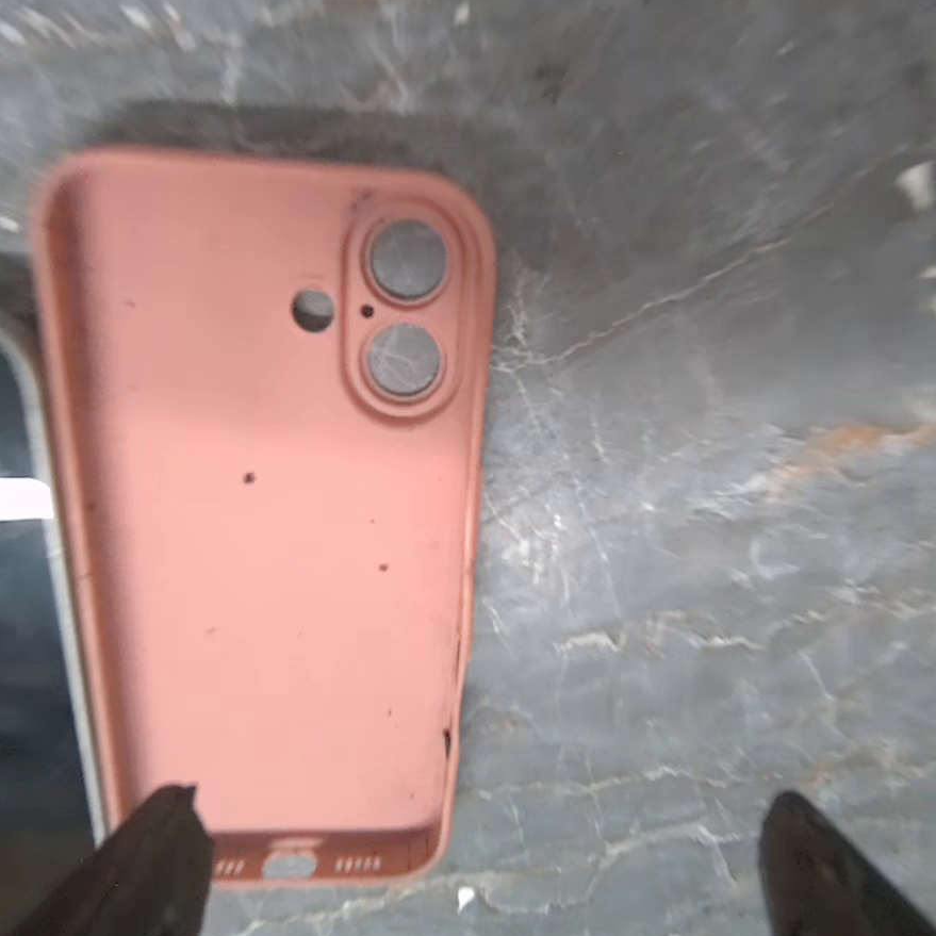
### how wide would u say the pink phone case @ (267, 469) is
roughly 79 millimeters

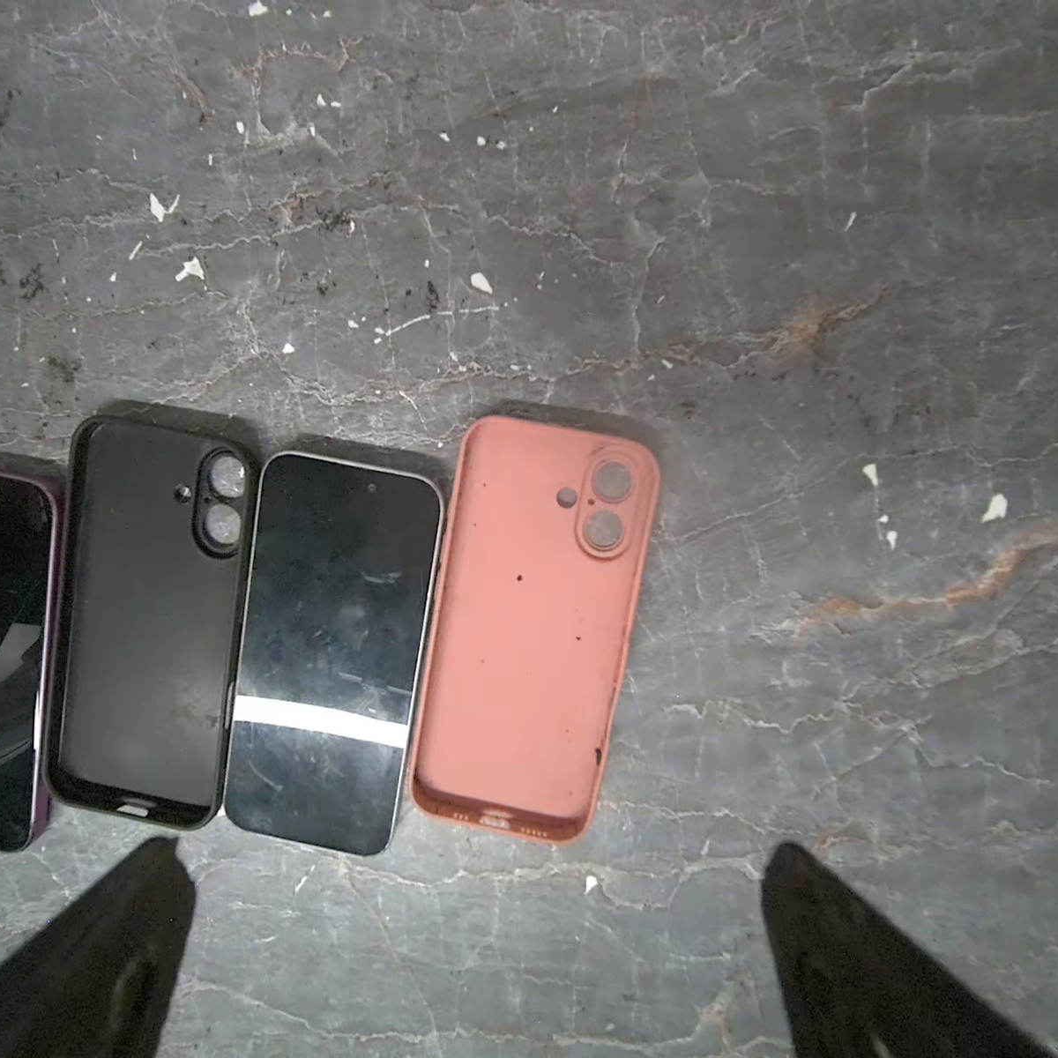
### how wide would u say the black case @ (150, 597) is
roughly 75 millimeters

